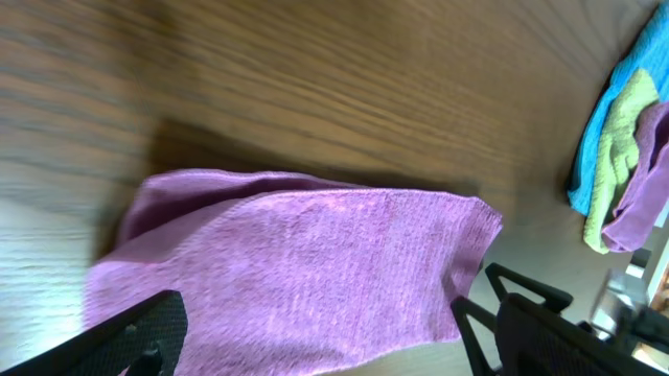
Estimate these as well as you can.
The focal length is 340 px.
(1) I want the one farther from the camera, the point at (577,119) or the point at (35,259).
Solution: The point at (577,119)
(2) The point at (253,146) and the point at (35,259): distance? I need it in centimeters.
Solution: 11.0 cm
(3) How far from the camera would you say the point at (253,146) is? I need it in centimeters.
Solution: 18.9 cm
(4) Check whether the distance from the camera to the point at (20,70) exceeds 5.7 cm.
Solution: Yes
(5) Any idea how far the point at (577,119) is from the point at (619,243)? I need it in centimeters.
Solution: 24.9 cm
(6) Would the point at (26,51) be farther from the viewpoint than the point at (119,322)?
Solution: Yes
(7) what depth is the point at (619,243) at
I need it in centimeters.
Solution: 51.5 cm
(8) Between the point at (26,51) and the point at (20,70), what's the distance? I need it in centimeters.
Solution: 0.8 cm
